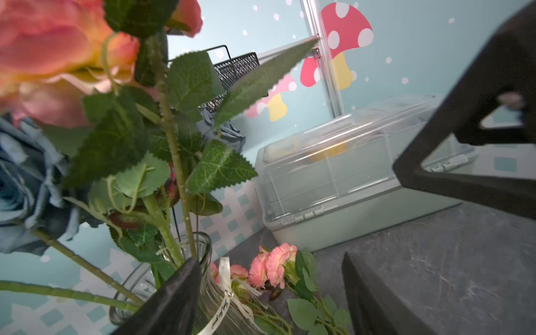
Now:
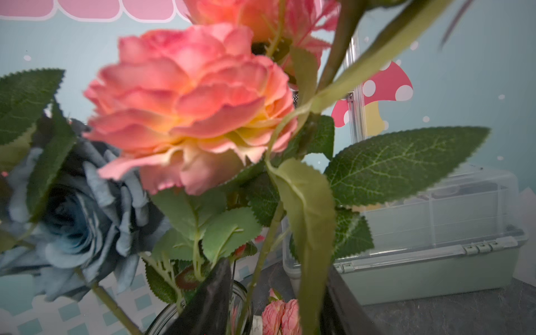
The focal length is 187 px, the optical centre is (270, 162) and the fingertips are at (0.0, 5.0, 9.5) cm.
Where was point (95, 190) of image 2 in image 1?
[9, 152]
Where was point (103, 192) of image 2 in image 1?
[16, 153]
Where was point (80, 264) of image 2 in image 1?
[17, 216]
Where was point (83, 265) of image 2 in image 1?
[20, 217]
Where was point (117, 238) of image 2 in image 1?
[49, 194]
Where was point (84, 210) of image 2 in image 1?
[6, 172]
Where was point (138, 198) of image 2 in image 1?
[53, 155]
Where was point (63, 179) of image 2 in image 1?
out of view
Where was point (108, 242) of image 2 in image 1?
[40, 197]
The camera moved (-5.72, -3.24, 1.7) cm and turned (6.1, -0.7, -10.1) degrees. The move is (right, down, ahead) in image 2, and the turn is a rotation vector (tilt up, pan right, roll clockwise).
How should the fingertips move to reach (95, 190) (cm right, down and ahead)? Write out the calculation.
Match in image 1: (9, 152)
Lens distortion: small
With the camera's turn undone = (9, 152) rotated by (-6.1, 0.7, 10.1) degrees = (23, 128)
Disparity in x = 23 − 95 = -72 px
Pixels from centre = 23 − 270 = -247 px
Depth = (focal length × move right − pixels from centre × move ahead) ÷ disparity = (187 × (-5.72) − (-247) × 1.7) ÷ (-72) = (-1069.64 − (-419.9)) ÷ (-72) = -649.74 ÷ (-72) = 9.0 cm
Right of the camera = (x − centre x) × depth ÷ focal length = (95 − 270) × 9.0 ÷ 187 = -8.4 cm
Down from the camera = (y − centre y) × depth ÷ focal length = (190 − 162) × 9.0 ÷ 187 = 1.3 cm
From the fingertips = (right, down, depth) − fingertips = (-8.4, 1.3, 9.0) − (0.0, 5.0, 9.5) = (-8.4, -3.7, -0.5) cm
Between the fingers? no
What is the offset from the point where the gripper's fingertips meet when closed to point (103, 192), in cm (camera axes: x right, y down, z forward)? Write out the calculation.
Match in image 1: (16, 153)
Lens distortion: small
With the camera's turn undone = (16, 153) rotated by (-6.1, 0.7, 10.1) degrees = (29, 130)
Disparity in x = 29 − 103 = -74 px
Pixels from centre = 29 − 270 = -241 px
Depth = (focal length × move right − pixels from centre × move ahead) ÷ disparity = (187 × (-5.72) − (-241) × 1.7) ÷ (-74) = (-1069.64 − (-409.7)) ÷ (-74) = -659.94 ÷ (-74) = 8.9 cm
Right of the camera = (x − centre x) × depth ÷ focal length = (103 − 270) × 8.9 ÷ 187 = -7.9 cm
Down from the camera = (y − centre y) × depth ÷ focal length = (192 − 162) × 8.9 ÷ 187 = 1.4 cm
From the fingertips = (right, down, depth) − fingertips = (-7.9, 1.4, 8.9) − (0.0, 5.0, 9.5) = (-7.9, -3.6, -0.6) cm
Between the fingers? no
